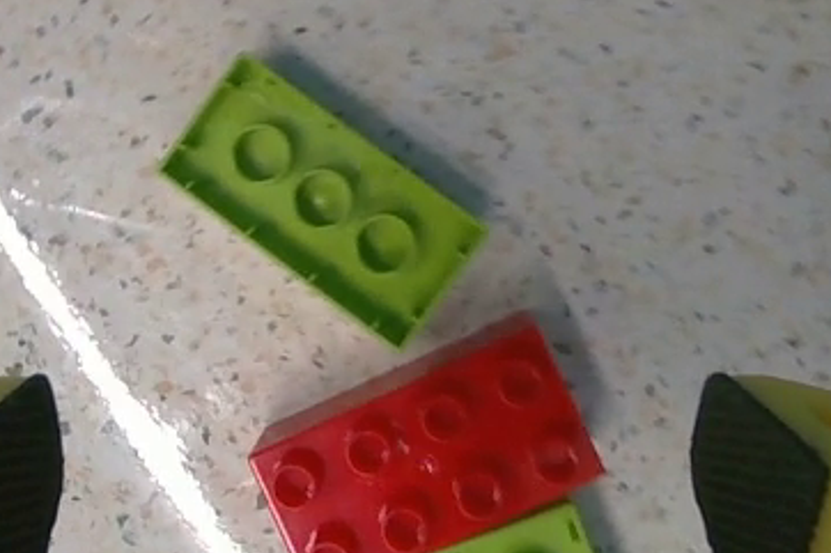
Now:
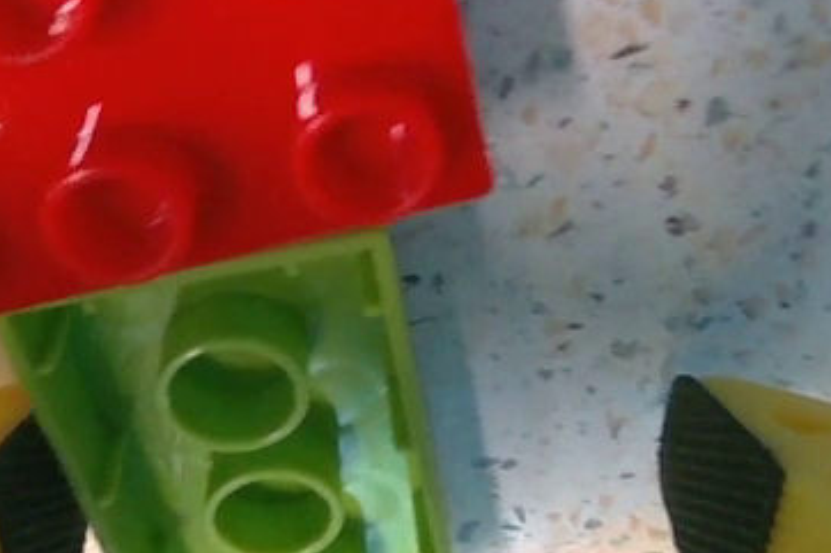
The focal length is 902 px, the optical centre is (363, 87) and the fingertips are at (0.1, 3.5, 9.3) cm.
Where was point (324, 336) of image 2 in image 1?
out of view
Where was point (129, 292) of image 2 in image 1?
[486, 536]
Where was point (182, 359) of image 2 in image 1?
out of view
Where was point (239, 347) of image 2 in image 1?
out of view
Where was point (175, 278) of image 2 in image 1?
[502, 526]
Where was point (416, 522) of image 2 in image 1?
out of view
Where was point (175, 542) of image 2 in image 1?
out of view
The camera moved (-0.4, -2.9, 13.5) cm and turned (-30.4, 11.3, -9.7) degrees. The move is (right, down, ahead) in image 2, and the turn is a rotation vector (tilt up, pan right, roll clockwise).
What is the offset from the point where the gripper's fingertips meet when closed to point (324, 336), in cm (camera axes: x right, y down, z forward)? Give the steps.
Same point in image 1: out of view, so can't triangulate
Estimated depth ≈ 8.2 cm
Right of the camera = (x - centre x) × depth / focal length = (324 - 363) × 8.2 / 902 = -0.4 cm
Down from the camera = (y - centre y) × depth / focal length = (336 - 87) × 8.2 / 902 = 2.3 cm
From the fingertips = (right, down, depth) - fingertips = (-0.4, 2.3, 8.2) - (0.1, 3.5, 9.3) = (-0.5, -1.2, -1.1) cm
Between the fingers? maybe
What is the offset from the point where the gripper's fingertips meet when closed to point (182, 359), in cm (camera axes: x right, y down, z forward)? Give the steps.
Same point in image 1: out of view, so can't triangulate
Estimated depth ≈ 7.5 cm
Right of the camera = (x - centre x) × depth / focal length = (182 - 363) × 7.5 / 902 = -1.5 cm
Down from the camera = (y - centre y) × depth / focal length = (359 - 87) × 7.5 / 902 = 2.3 cm
From the fingertips = (right, down, depth) - fingertips = (-1.5, 2.3, 7.5) - (0.1, 3.5, 9.3) = (-1.6, -1.2, -1.8) cm
Between the fingers? no
